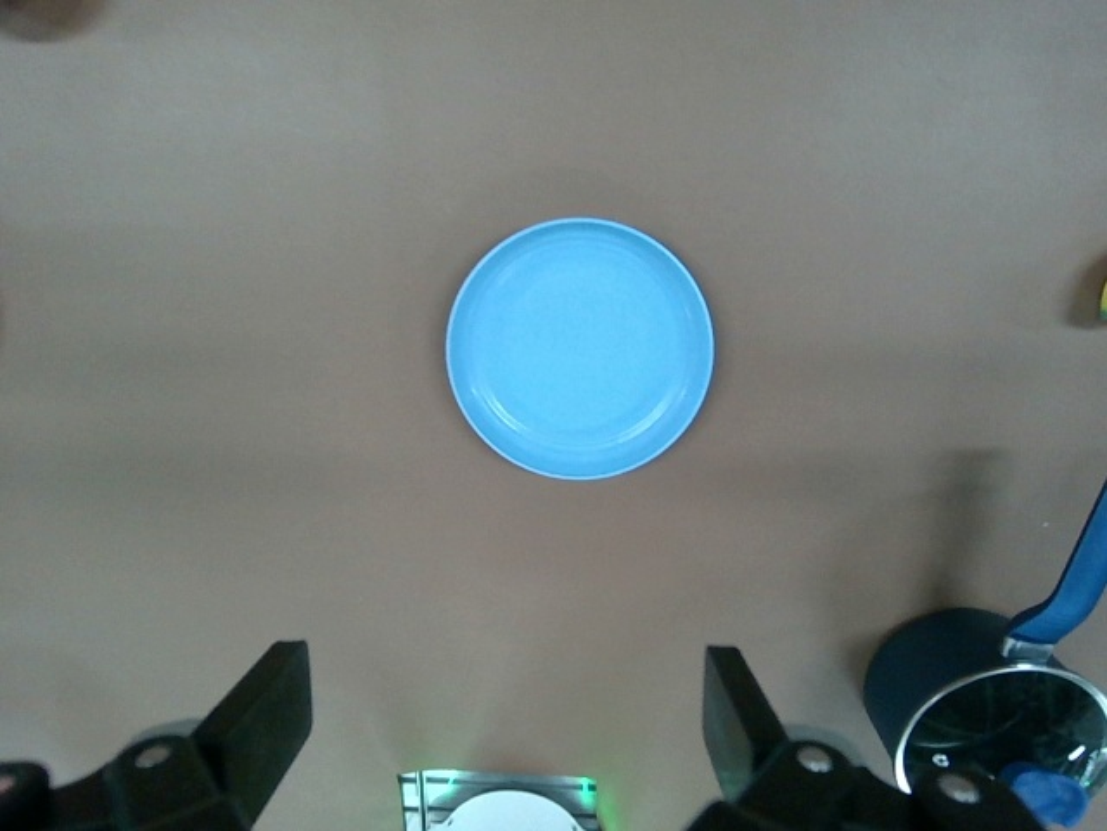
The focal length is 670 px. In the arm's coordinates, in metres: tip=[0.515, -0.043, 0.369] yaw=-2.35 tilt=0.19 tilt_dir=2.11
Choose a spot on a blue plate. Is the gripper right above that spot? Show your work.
Blue plate: pixel (582, 345)
Spot straight below the gripper: (560, 355)
Gap right in the image ≈ 0.016 m
Gap up in the image ≈ 0.008 m
Image right, in the arm's axes = (cos(yaw), sin(yaw)) = (cos(-2.35), sin(-2.35)) = (-0.703, -0.711)
Image up, in the arm's axes = (-sin(yaw), cos(yaw)) = (0.711, -0.703)
Move = gap right × image right + gap up × image up = 0.016 × (-0.703, -0.711) + 0.008 × (0.711, -0.703) = (-0.006, -0.017) m
Goal = tip + move = (0.515, -0.043) + (-0.006, -0.017) = (0.509, -0.060) m
Length of the move = √((-0.006)² + (-0.017)²) = 0.018 m
Lined up (within 0.02 m)? 0.018 < 0.02, so yes
